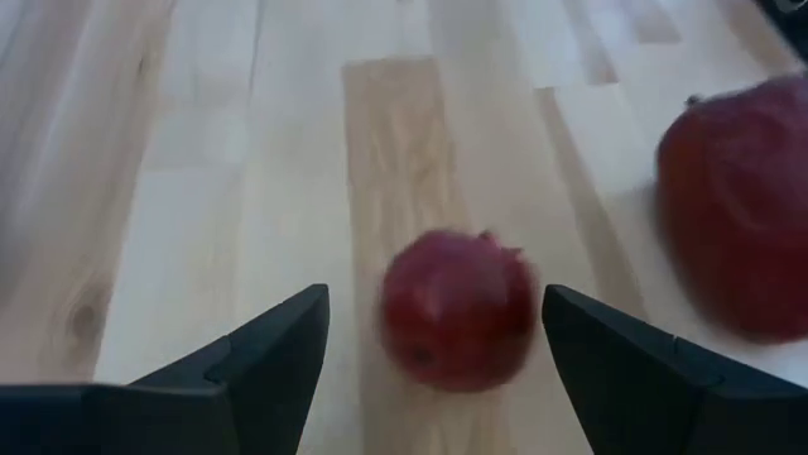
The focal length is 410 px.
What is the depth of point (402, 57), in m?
0.203
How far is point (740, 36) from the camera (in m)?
0.216
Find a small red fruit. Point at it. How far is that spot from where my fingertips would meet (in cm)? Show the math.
Where the fingertips would meet: pixel (444, 303), depth ≈ 11.0 cm
Small red fruit: pixel (457, 307), depth ≈ 10.0 cm
Ahead = object depth − fingertip depth = 10.0 − 11.0 = -1.0 cm
Right of the fingertips ≈ 0.2 cm
Down from the fingertips ≈ -0.1 cm
Distance = √(ahead² + right² + down²) = √((-1.0)² + 0.2² + (-0.1)²) = 1.0 cm
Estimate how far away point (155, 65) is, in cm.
19.7
